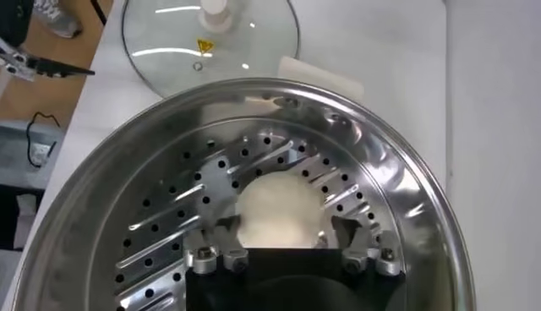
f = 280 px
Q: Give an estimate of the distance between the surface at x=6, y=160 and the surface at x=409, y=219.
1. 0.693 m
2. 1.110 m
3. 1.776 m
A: 2
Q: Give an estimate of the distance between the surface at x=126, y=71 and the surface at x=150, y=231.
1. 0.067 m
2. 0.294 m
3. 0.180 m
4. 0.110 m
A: 2
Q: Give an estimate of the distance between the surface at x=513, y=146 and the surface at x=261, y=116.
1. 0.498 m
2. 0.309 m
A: 1
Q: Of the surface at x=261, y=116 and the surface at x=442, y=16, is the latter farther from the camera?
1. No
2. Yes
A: 2
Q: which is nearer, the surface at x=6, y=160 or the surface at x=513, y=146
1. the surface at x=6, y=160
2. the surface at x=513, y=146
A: 2
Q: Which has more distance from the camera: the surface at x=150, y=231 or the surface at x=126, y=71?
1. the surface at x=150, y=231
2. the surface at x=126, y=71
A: 2
